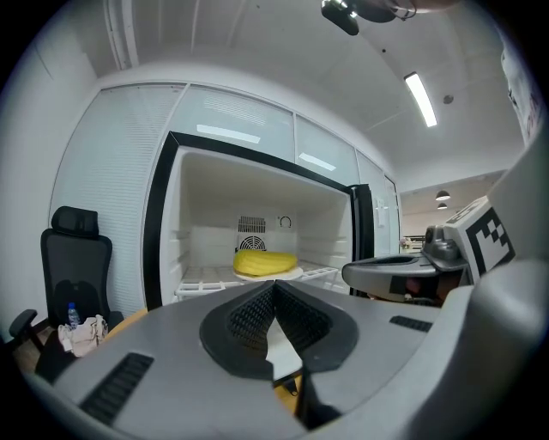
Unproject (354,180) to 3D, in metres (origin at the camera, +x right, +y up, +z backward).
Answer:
(1.038, 0.496, -1.480)

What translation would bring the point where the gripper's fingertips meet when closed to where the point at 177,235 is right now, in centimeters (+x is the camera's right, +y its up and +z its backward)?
(-14.3, 2.9, -4.6)

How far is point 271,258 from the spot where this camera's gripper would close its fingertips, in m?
0.14

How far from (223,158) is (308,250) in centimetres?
34.9

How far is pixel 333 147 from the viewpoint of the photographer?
135.6cm

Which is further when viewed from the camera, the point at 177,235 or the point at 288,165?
the point at 288,165

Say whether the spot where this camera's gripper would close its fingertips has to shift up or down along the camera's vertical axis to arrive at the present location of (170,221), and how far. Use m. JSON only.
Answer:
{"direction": "up", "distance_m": 0.050}

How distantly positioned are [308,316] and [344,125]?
92.44 inches

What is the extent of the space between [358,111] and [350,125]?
338mm

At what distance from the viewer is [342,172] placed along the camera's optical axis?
1374 millimetres

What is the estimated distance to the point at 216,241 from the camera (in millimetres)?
322

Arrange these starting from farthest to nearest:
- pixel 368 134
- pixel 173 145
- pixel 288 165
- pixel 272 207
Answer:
pixel 368 134, pixel 272 207, pixel 288 165, pixel 173 145

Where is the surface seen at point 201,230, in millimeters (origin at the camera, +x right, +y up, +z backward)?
(-187, -32, -304)

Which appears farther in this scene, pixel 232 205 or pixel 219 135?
pixel 219 135

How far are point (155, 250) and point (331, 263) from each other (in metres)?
0.36

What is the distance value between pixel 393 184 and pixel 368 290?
352.4 cm

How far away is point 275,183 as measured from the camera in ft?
0.77

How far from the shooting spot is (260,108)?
0.99 meters

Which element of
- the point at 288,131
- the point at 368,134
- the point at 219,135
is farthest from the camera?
the point at 368,134

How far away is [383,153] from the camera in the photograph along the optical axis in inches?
86.66

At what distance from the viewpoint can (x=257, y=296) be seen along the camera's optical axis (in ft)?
0.27

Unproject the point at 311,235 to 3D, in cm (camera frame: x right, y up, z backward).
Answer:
(11.7, -5.5, -39.3)

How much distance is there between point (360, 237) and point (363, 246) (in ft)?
0.07

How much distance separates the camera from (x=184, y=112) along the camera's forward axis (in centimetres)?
70.1

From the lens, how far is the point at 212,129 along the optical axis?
792 millimetres

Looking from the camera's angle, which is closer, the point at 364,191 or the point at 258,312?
the point at 258,312

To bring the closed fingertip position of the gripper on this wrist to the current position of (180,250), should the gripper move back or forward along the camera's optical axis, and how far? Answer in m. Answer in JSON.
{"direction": "forward", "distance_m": 0.064}
